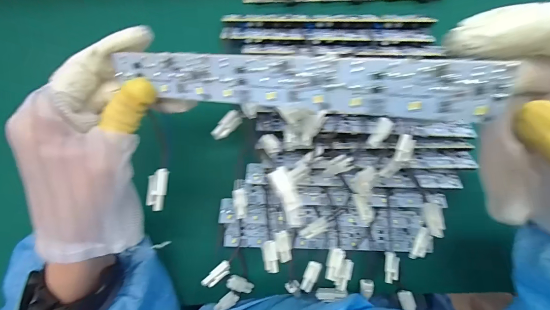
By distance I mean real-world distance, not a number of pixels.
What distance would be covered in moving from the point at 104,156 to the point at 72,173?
0.72 inches

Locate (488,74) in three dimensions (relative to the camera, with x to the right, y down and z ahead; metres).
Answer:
(0.079, -0.030, 0.112)

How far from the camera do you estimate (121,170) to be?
0.575ft

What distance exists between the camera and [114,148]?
171 millimetres

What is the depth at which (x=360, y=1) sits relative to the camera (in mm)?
296

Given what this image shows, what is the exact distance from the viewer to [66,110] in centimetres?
16.3

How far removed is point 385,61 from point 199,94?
9.6cm

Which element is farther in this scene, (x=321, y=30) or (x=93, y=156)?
(x=321, y=30)

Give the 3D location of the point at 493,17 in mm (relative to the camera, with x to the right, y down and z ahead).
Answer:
(83, -52, 115)

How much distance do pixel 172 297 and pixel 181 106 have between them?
18.2 centimetres

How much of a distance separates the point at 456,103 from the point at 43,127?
0.657ft

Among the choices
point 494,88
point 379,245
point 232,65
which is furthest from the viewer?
point 379,245

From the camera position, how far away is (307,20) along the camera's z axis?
11.13 inches

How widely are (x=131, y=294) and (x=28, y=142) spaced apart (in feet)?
0.421

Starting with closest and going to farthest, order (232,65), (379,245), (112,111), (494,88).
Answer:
(494,88)
(232,65)
(112,111)
(379,245)

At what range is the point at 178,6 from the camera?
1.541 feet

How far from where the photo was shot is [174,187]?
0.280 metres

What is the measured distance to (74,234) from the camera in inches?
6.67

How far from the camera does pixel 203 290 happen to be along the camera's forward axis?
11.96 inches

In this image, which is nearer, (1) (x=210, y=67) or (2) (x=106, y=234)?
(1) (x=210, y=67)

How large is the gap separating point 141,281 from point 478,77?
24.8cm

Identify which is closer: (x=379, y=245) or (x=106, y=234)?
(x=106, y=234)

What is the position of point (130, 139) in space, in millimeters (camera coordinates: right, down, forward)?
(-86, -9, 178)
